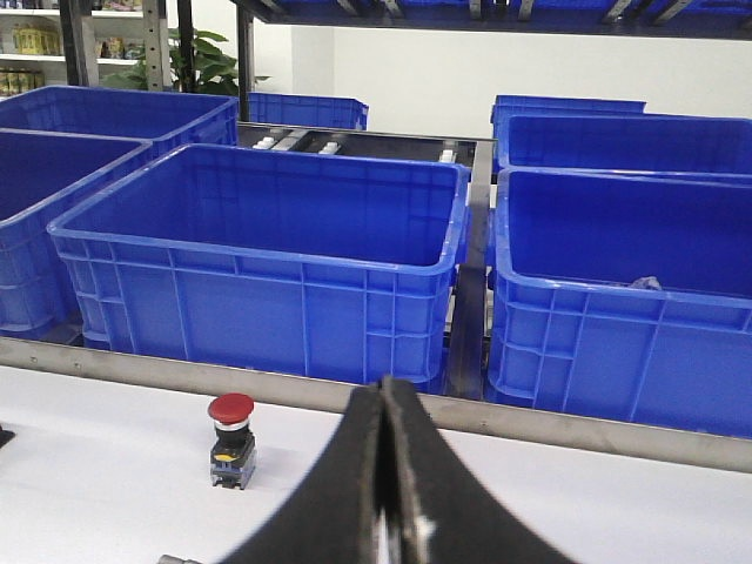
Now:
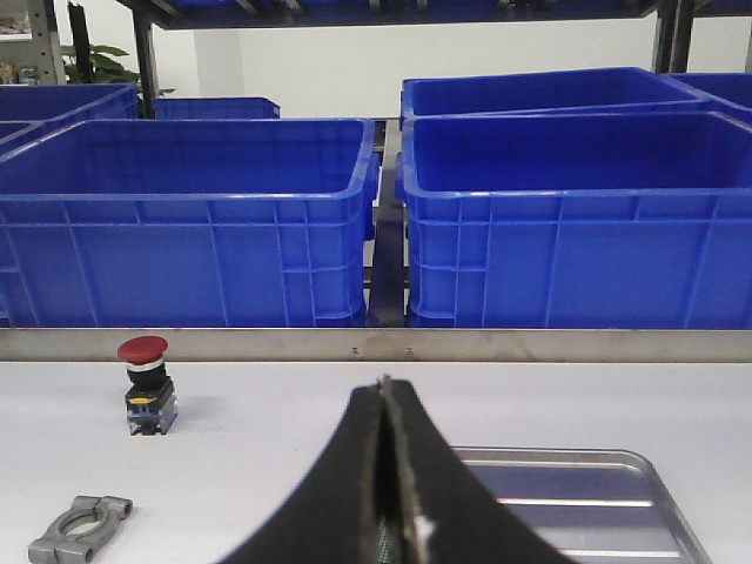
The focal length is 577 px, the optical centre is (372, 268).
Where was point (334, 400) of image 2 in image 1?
hidden
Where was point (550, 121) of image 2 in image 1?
[655, 185]
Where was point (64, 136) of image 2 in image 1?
[170, 162]
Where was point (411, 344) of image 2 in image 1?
[486, 418]
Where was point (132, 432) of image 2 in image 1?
[213, 483]
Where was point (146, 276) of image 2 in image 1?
[237, 321]
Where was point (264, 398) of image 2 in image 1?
hidden
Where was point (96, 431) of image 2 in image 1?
[181, 475]
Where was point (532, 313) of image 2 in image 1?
[618, 403]
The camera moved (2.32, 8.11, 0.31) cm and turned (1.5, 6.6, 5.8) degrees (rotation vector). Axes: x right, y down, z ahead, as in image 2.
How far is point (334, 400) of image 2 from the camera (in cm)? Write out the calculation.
In image 1: hidden, so can't triangulate
Depth by eye ≈ 53.1 cm
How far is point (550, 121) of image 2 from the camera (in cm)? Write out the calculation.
In image 1: (655, 185)
Lens distortion: small
With the camera's turn undone = (655, 185) rotated by (-1.5, -6.6, -5.8) degrees = (567, 180)
Parallax in y = 180 - 121 = 59 px
Pixels from centre = 180 - 268 = -88 px
Depth = (focal length × move down - pixels from centre × move ahead) / parallax = (577 × 8.11 - (-88) × 0.31) / 59 = (4679.47 - (-27.28)) / 59 = 4706.75 / 59 = 79.8 cm
